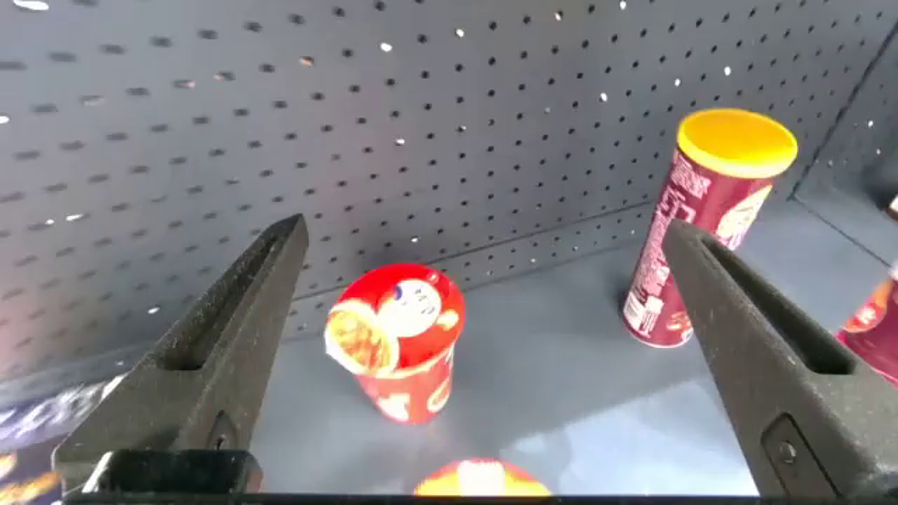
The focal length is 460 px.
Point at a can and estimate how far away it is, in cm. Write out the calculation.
Position in the image: (394, 327)
Opposite edges: (325, 327), (453, 352)
Size in pixels = √((453 - 325)² + (352 - 327)²) = 130 px
Real size ≈ 9.1 cm
Distance from the camera = focal length · real size / size in pixels = 460 · 9.1 / 130 = 32.2 cm
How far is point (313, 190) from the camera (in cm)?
34.7
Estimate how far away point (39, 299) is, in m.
0.33
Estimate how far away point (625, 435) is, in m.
0.36
